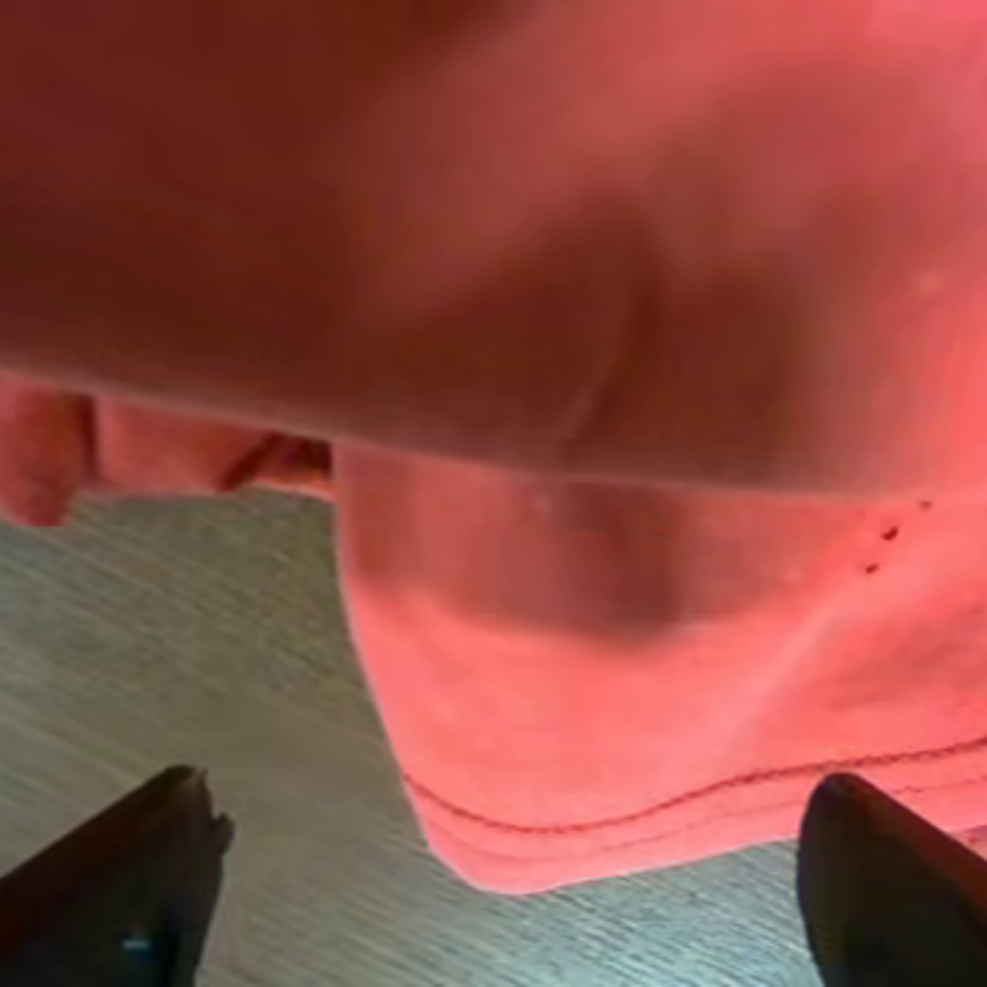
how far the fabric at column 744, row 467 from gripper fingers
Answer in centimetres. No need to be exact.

8

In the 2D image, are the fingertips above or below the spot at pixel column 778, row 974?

above

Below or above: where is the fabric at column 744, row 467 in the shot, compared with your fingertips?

above

